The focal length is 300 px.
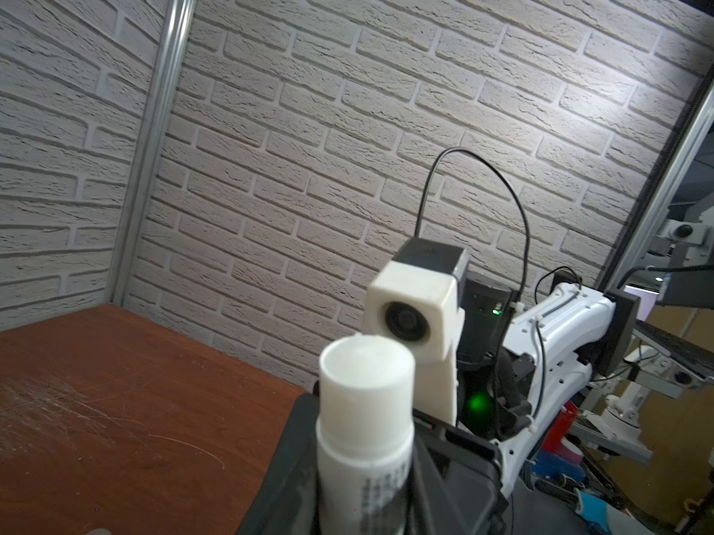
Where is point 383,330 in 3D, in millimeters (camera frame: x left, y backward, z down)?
(-11, -123, 24)

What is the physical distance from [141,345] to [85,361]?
93 mm

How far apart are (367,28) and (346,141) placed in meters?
0.20

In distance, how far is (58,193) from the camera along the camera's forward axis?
55.7 cm

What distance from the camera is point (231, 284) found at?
28.15 inches

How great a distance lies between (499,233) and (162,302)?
2.610 feet

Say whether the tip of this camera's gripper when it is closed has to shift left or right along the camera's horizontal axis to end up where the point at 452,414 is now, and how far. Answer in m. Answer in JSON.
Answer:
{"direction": "right", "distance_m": 0.045}

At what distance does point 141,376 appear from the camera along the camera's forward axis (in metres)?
0.53

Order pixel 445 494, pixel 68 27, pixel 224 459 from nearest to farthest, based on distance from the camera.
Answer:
pixel 445 494
pixel 224 459
pixel 68 27

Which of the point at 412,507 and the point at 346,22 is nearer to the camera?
the point at 412,507

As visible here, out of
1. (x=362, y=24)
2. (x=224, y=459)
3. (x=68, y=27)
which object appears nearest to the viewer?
(x=224, y=459)

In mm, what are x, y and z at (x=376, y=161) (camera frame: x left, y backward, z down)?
(-42, -642, -207)

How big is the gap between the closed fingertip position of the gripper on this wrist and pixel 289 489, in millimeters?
28

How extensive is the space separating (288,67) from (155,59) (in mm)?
271

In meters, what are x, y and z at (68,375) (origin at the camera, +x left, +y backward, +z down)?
(0.448, -0.474, 0.158)

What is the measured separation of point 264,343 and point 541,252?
656mm

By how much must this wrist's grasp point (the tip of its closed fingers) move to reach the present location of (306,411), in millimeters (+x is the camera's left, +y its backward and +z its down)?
(26, -55, 12)

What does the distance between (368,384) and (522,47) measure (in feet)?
2.42

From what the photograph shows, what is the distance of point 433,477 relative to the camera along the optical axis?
7.3 centimetres

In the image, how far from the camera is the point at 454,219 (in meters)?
0.64

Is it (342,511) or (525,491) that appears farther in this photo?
(525,491)

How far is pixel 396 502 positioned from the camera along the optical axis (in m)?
0.07

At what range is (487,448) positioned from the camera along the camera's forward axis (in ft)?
0.47

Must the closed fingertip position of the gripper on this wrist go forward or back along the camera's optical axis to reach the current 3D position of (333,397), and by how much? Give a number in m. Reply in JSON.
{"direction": "back", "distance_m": 0.024}

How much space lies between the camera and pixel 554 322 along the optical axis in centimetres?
33.8

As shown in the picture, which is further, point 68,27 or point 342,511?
point 68,27

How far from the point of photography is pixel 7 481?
32.1 cm
